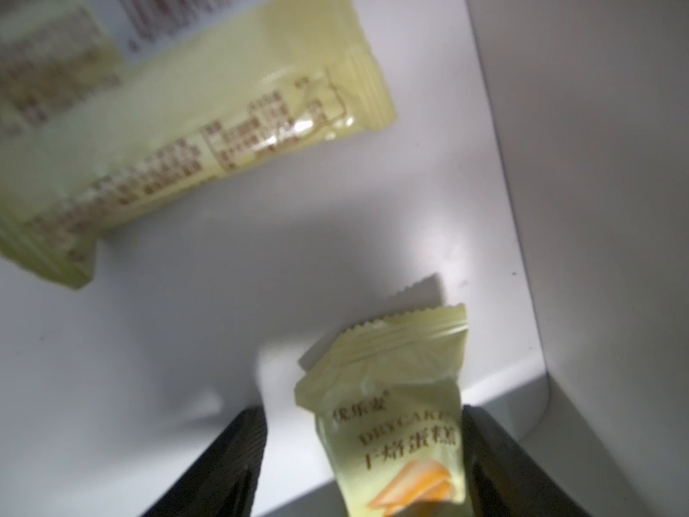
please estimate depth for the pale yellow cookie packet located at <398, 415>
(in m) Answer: 0.075
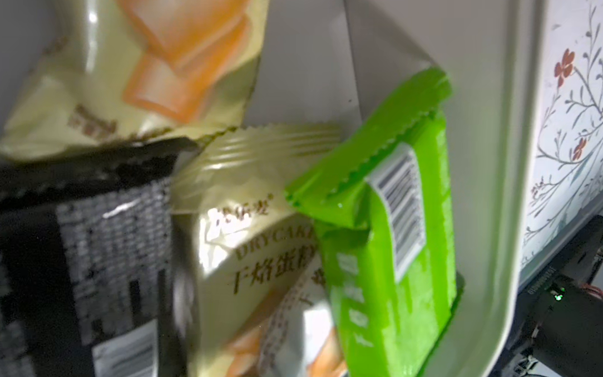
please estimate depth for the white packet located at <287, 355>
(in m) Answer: 0.090
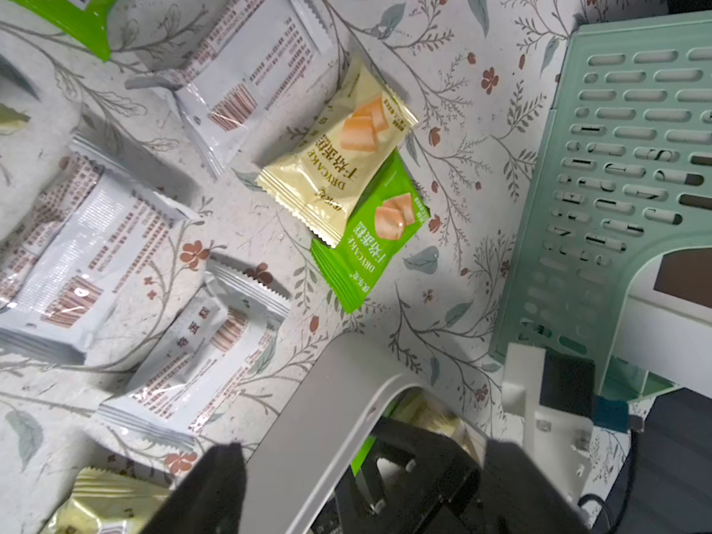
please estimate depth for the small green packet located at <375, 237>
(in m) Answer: 0.250
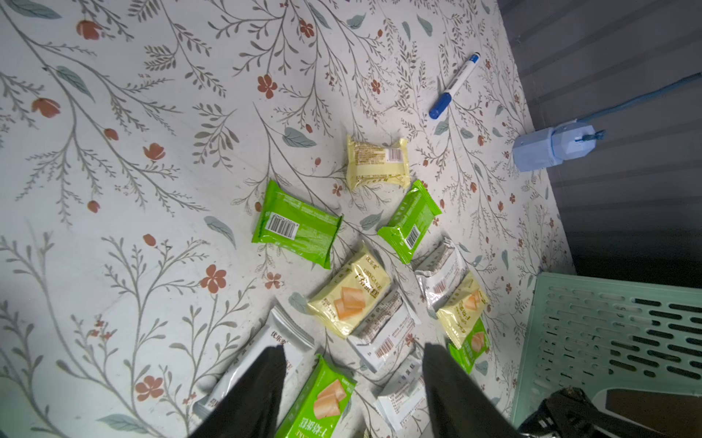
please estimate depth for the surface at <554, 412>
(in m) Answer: 0.229
